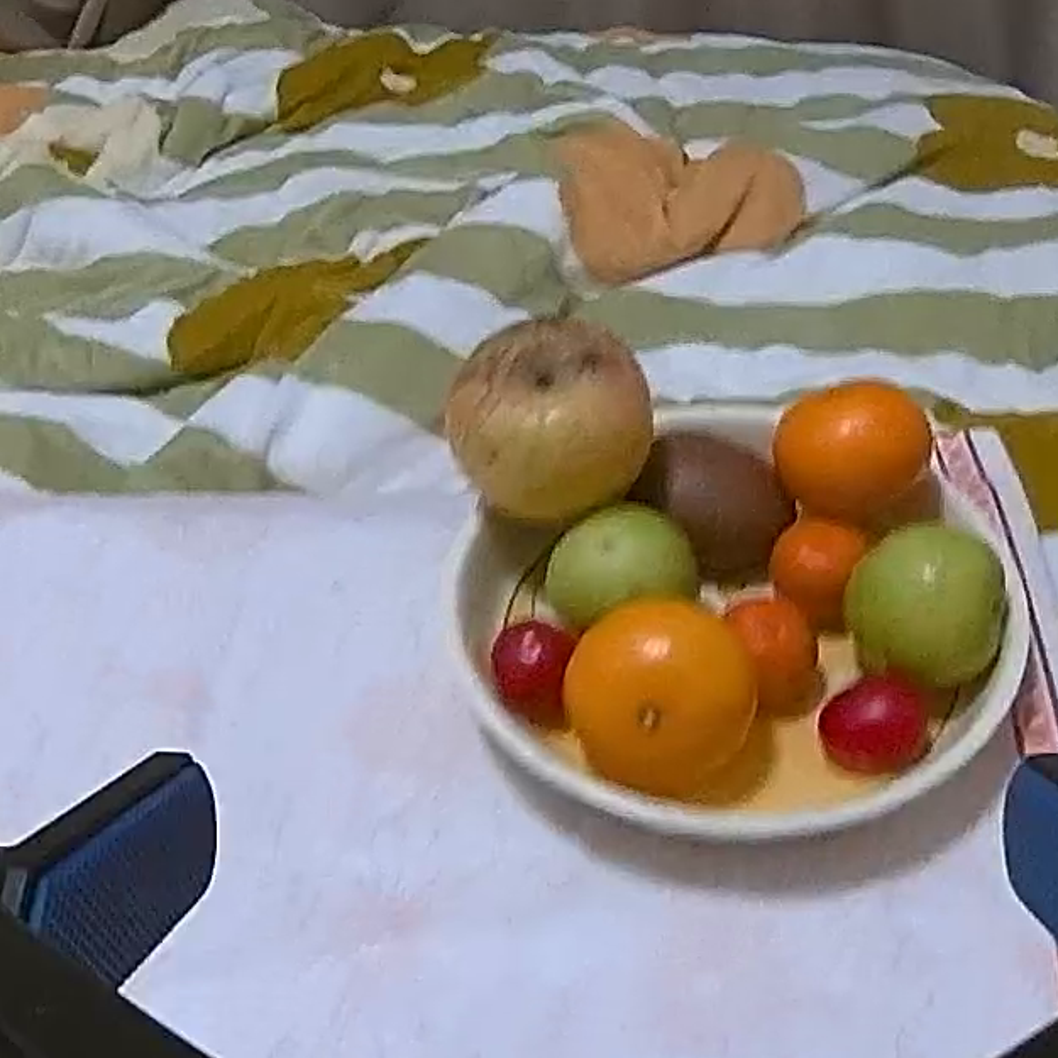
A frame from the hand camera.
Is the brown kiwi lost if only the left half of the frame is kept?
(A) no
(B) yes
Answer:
B
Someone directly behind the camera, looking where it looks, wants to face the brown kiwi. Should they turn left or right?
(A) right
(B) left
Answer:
A
